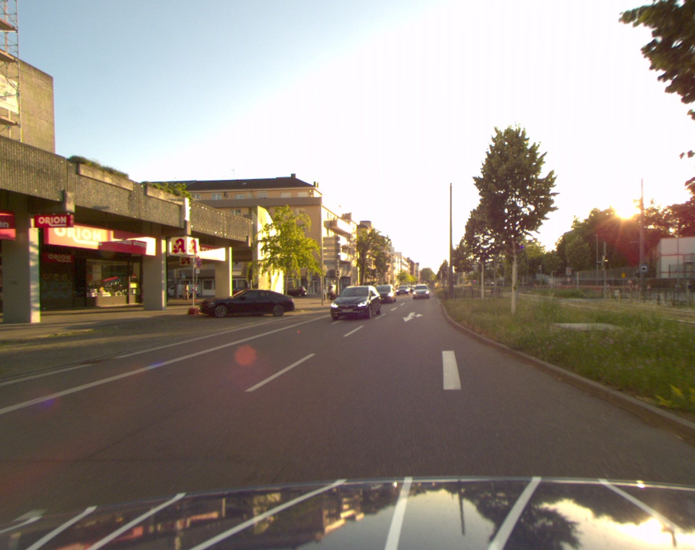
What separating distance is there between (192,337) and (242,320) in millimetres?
5166

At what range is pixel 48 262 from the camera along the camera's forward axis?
24118 mm

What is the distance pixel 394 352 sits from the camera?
901 cm

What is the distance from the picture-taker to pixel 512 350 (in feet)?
23.1

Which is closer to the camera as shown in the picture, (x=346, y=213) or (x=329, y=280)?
(x=329, y=280)

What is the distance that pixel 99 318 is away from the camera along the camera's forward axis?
20104 mm

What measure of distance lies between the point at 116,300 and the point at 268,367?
2437cm

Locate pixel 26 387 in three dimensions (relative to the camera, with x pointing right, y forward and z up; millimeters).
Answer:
(-5874, 8192, -2138)

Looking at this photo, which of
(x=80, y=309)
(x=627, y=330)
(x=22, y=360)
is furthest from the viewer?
(x=80, y=309)

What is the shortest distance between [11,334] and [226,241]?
17.5 meters

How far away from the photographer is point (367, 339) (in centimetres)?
1151

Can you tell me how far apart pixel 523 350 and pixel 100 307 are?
90.4 feet

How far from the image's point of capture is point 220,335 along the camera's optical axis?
14892 millimetres

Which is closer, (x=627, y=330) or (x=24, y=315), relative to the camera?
(x=627, y=330)

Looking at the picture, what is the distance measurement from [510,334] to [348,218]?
6638 centimetres

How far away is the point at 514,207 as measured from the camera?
1268 centimetres

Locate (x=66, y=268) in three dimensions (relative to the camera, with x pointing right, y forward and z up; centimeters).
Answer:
(-1597, 2534, 30)

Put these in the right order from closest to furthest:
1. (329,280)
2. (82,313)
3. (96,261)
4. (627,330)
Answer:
(627,330) → (82,313) → (96,261) → (329,280)

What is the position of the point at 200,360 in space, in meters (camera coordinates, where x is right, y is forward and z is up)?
(-3.40, 9.80, -2.08)

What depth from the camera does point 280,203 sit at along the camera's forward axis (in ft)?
204

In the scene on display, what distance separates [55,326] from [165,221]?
7529 millimetres

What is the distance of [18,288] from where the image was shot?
17523 mm

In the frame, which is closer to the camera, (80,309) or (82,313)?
(82,313)
